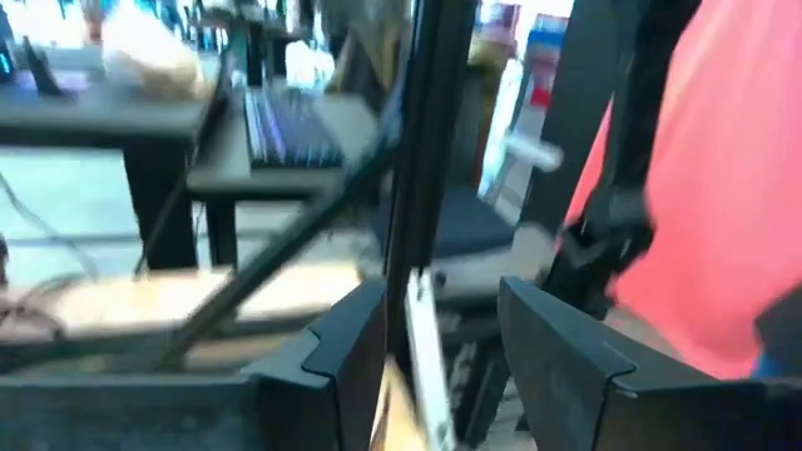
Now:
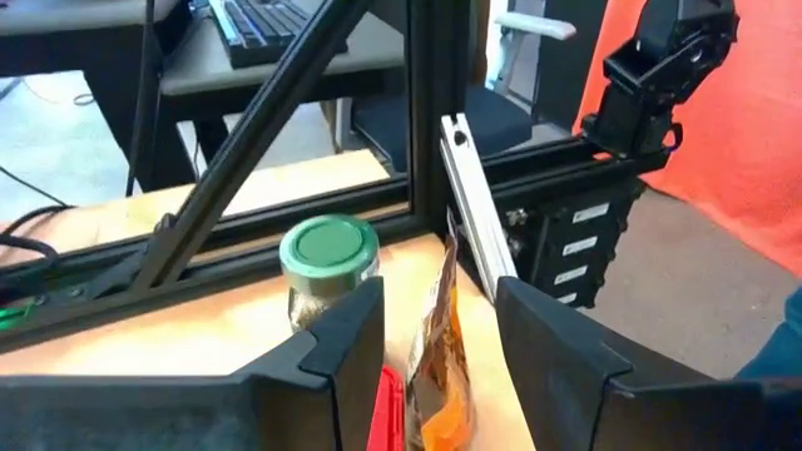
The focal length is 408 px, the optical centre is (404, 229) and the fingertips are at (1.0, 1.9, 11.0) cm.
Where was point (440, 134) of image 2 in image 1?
[406, 290]
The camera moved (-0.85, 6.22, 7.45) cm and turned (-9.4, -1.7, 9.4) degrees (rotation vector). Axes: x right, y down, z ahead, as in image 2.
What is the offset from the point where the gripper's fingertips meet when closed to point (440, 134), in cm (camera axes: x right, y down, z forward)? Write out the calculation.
Match in image 1: (406, 290)
Lens distortion: small
Without the rotation = (406, 290) rotated by (9.4, 1.7, -9.4) degrees = (422, 221)
Parallax in y = 221 - 134 = 87 px
Pixels from centre = 221 - 229 = -8 px
Depth = (focal length * move down - pixels from centre * move ahead) / parallax = (408 * 6.22 - (-8) * 7.45) / 87 = (2537.76 - (-59.6)) / 87 = 2597.36 / 87 = 29.9 cm
Right of the camera = (x - centre x) * depth / focal length = (440 - 404) * 29.9 / 408 = 2.6 cm
Down from the camera = (y - centre y) * depth / focal length = (134 - 229) * 29.9 / 408 = -7.0 cm
From the fingertips = (right, down, depth) - fingertips = (2.6, -7.0, 29.9) - (1.0, 1.9, 11.0) = (1.6, -8.9, 18.9) cm
Between the fingers? no
